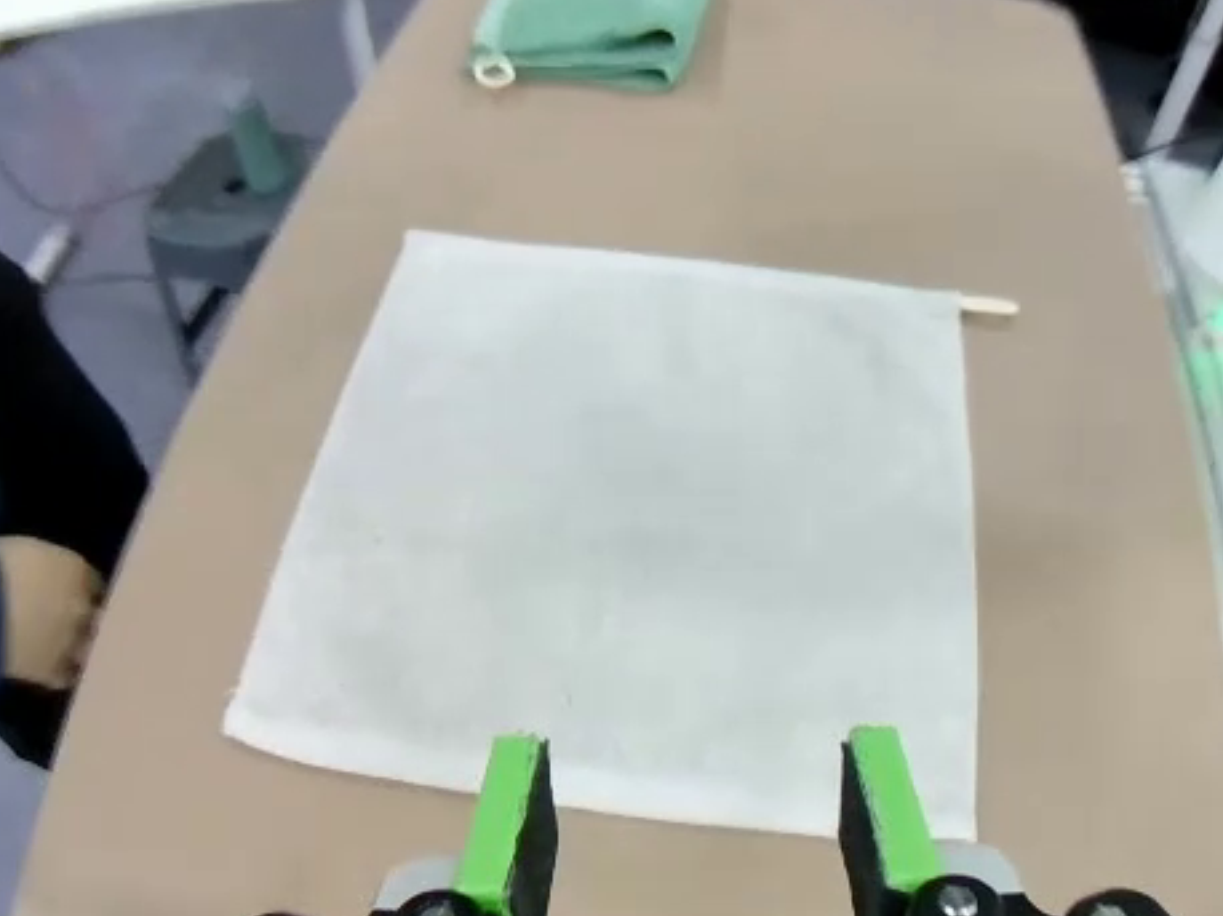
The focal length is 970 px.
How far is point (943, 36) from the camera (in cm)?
75.3
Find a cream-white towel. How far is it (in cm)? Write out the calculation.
Pixel: (636, 508)
Edges: (303, 498), (972, 572)
Size in the image = sqrt((972 - 303)^2 + (572 - 498)^2) = 673 px
True size ≈ 35.4 cm
Depth = focal length * true size / size in the image = 970 * 35.4 / 673 = 51.0 cm
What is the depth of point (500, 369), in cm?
53.7
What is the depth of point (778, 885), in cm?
40.3
